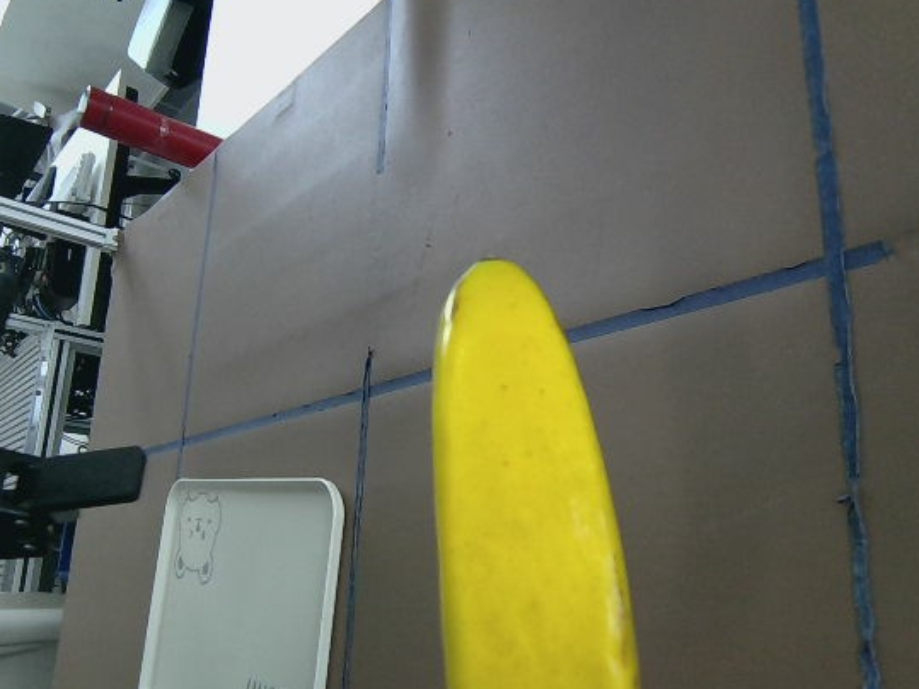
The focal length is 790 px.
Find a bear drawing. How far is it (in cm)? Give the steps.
Pixel: (198, 517)
Endpoints: (195, 571), (202, 493)
Span in the image = sqrt((202 - 195)**2 + (571 - 493)**2) = 78 px
True span ~ 8.5 cm
Depth = focal length * true span / span in the image = 790 * 8.5 / 78 = 86.1 cm
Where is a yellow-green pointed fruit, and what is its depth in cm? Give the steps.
Pixel: (539, 642)
Endpoints: (438, 537), (616, 522)
Span in the image = sqrt((616 - 438)**2 + (537 - 522)**2) = 179 px
True span ~ 3.0 cm
Depth = focal length * true span / span in the image = 790 * 3.0 / 179 = 13.2 cm
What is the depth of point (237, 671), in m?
0.741
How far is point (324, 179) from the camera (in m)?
0.798
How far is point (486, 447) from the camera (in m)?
0.138
